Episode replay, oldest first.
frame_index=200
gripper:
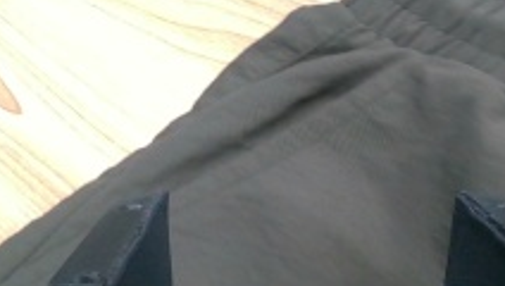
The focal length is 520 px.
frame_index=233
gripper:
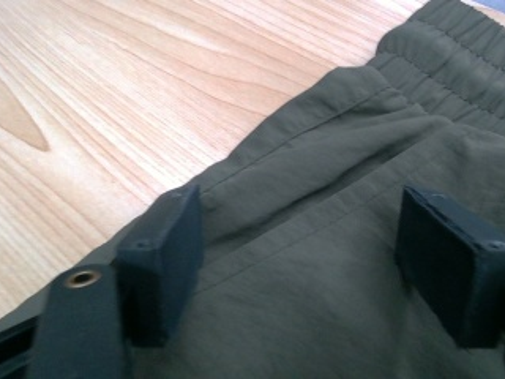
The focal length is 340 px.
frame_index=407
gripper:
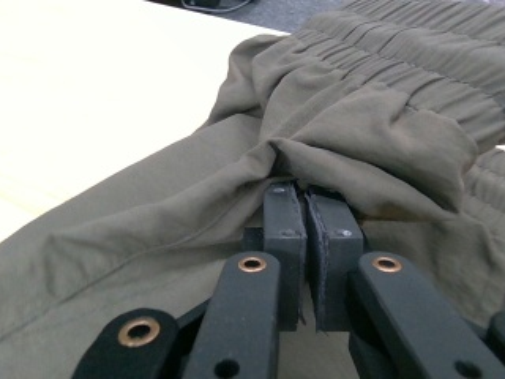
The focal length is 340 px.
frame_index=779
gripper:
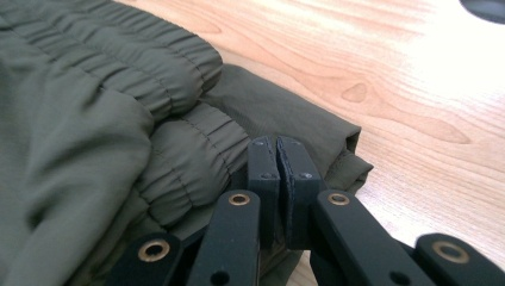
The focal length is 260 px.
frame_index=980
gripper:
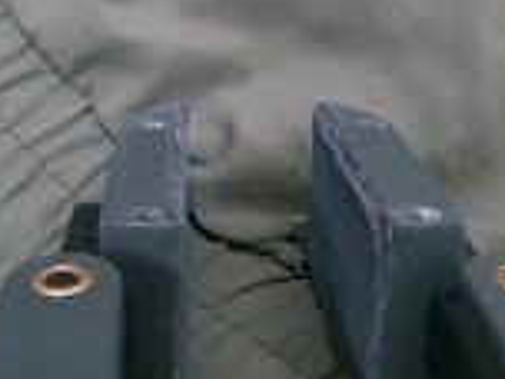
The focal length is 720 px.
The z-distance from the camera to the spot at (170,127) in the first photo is 18.3 cm.
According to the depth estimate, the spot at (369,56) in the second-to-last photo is 16.0 cm from the camera.
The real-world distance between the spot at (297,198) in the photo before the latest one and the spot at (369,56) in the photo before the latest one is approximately 12.3 cm.
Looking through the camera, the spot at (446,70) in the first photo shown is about 17.8 cm away.
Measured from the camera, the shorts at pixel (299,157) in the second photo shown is 10.6 cm away.
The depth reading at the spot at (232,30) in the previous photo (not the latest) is 19.2 cm.
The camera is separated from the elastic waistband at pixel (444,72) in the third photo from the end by 12.2 cm.
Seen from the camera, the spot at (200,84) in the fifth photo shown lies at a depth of 9.6 cm.
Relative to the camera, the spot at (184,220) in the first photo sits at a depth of 16.2 cm.
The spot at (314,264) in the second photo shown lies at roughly 9.0 cm from the camera.
